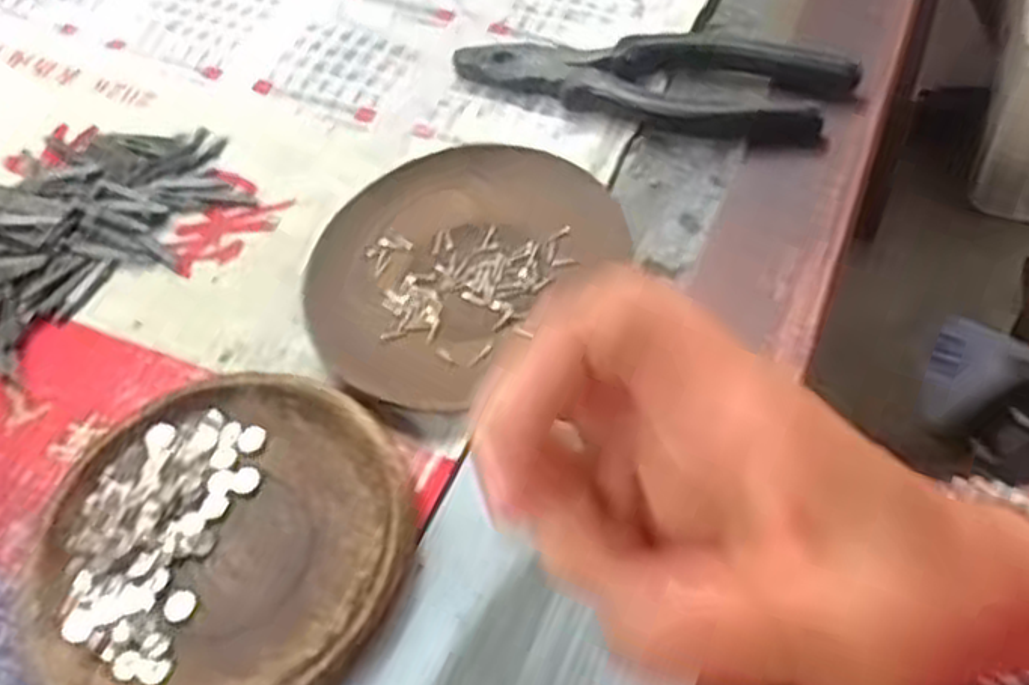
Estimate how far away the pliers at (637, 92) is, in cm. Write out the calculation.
Edge pixels: (473, 46), (850, 102)
Actual size parallel to the image plane ≈ 16.3 cm
Size in pixels = sqrt((850 - 473)^2 + (102 - 46)^2) = 381 px
Focal length ≈ 1060 px
Distance from the camera = focal length * actual size / size in pixels = 1060 * 16.3 / 381 = 45.3 cm
